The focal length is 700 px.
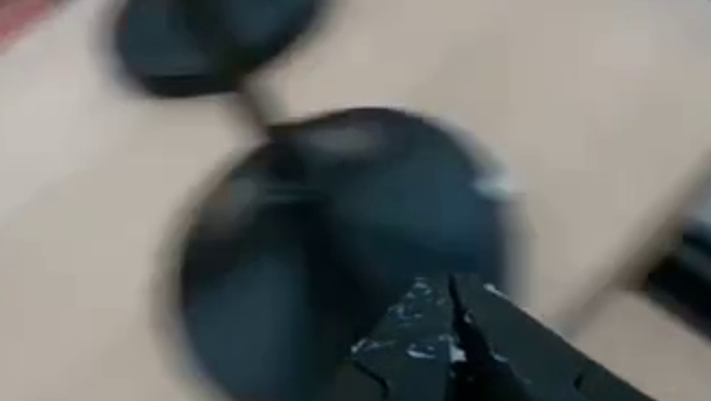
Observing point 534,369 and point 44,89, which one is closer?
point 534,369

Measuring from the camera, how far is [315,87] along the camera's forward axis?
0.572 feet

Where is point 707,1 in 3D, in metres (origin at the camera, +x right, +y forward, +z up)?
(0.079, 0.153, 0.045)

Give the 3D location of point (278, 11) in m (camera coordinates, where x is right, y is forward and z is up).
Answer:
(-0.020, 0.183, 0.050)

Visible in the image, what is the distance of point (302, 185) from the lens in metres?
0.129

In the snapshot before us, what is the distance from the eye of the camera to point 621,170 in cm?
13.4

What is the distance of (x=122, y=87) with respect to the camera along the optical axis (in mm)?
198

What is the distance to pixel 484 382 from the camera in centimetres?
7.8

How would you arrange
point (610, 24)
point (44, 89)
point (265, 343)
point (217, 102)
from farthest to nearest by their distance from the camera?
point (44, 89) → point (217, 102) → point (610, 24) → point (265, 343)

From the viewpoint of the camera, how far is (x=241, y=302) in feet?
0.414

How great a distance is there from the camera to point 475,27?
0.560 ft

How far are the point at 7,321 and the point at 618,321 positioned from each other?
0.212 meters

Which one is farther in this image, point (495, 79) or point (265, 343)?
point (495, 79)

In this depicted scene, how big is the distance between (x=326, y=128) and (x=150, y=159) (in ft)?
0.187

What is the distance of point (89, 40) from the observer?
21.9 cm

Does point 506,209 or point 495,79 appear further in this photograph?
point 495,79

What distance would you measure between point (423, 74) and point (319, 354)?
7.8 cm

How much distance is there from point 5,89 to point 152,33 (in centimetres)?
5.8

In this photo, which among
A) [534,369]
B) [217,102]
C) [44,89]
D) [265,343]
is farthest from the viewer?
[44,89]

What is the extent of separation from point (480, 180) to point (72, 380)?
8.9cm

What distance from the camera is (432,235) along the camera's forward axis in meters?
0.120

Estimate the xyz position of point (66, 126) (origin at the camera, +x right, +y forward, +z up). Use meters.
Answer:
(-0.080, 0.194, 0.020)
